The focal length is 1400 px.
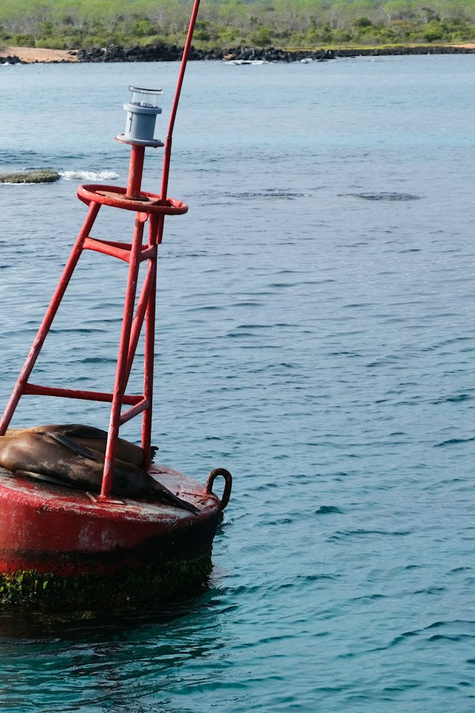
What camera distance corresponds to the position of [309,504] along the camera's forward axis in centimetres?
1413

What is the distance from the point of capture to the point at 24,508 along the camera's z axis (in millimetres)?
10828

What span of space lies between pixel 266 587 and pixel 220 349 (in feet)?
29.9

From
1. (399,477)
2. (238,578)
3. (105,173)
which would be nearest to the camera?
(238,578)

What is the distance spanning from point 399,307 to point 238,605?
13.0 meters

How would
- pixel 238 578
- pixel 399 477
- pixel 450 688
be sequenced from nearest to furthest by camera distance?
pixel 450 688
pixel 238 578
pixel 399 477

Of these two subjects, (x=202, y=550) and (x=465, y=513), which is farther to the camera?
(x=465, y=513)

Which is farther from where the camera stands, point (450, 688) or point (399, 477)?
point (399, 477)

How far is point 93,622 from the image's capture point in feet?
36.9

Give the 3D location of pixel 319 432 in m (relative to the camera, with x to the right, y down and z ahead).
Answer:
(0.96, 0.89, 16.53)

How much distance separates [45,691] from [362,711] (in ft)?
7.48

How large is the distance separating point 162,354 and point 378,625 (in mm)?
9895

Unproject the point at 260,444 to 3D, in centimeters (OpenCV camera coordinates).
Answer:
(27, 100, 1604)

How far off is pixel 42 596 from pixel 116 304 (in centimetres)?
1459

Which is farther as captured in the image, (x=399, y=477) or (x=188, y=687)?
(x=399, y=477)

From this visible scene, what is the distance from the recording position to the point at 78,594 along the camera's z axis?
11201mm

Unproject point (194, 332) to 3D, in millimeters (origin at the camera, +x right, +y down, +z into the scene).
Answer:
(-692, -384, 22336)

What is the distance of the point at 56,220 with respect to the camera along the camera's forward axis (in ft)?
119

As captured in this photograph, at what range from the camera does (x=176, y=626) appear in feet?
37.2

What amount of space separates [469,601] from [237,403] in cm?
643

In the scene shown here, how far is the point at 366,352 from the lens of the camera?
2069cm

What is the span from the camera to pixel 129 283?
37.1ft

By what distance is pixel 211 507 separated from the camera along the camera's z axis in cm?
1185
